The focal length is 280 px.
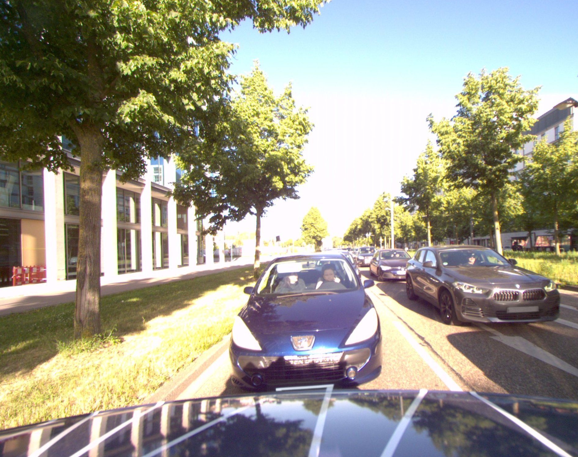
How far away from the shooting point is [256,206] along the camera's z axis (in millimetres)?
14778

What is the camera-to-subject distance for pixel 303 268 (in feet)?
14.4

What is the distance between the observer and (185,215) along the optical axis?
3395 centimetres

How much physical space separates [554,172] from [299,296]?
2718 centimetres

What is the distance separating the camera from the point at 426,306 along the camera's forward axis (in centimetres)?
701

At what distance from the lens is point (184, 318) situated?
7110mm

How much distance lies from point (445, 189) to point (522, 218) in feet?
91.1

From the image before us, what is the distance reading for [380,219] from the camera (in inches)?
1625

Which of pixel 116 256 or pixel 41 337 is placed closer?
pixel 41 337

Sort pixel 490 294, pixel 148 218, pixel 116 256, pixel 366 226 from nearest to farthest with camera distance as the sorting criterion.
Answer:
pixel 490 294 → pixel 116 256 → pixel 148 218 → pixel 366 226

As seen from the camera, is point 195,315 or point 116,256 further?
point 116,256

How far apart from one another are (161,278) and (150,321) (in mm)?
12334

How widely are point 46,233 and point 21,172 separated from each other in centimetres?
1542

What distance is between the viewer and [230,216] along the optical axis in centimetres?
1650

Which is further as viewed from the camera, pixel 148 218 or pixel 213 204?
pixel 148 218

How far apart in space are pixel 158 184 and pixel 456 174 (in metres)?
23.2

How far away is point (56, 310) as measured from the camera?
947 cm

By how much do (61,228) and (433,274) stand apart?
1897cm

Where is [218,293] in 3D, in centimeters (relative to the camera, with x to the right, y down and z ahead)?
(-258, 251, 1102)

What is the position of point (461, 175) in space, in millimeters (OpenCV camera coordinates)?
(9472, -2936, 14368)

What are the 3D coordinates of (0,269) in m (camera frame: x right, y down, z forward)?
(-14.43, 2.21, 16.51)

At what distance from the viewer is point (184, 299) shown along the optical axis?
33.1ft

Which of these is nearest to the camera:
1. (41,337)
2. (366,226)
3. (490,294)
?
(490,294)
